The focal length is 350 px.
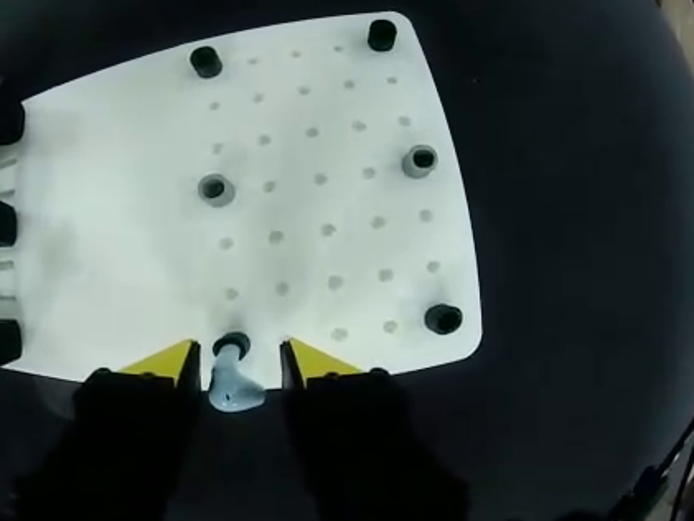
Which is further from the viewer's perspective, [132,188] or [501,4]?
[501,4]

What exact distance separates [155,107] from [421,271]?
0.437 feet

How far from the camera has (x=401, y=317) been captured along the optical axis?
0.134m

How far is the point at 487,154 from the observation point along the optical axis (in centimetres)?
14.5

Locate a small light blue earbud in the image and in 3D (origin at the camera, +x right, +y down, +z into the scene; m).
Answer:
[229, 380], at (-0.033, 0.037, 0.097)

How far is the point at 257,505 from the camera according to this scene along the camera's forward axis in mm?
133

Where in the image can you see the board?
(292, 131)

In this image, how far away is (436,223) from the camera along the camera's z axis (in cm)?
13.7

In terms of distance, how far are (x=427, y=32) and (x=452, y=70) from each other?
0.024 meters

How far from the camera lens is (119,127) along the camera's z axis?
0.409 feet

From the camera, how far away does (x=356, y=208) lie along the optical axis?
13.4 centimetres

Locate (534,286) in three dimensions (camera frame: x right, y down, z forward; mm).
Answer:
(89, 14, 146)

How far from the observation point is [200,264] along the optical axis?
0.418 ft

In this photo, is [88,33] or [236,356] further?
[88,33]

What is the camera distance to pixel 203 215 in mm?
128

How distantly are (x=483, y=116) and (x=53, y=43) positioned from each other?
0.827ft

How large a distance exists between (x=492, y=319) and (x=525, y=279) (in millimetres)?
24

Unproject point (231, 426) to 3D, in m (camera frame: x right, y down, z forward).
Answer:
(-0.045, 0.073, 0.133)
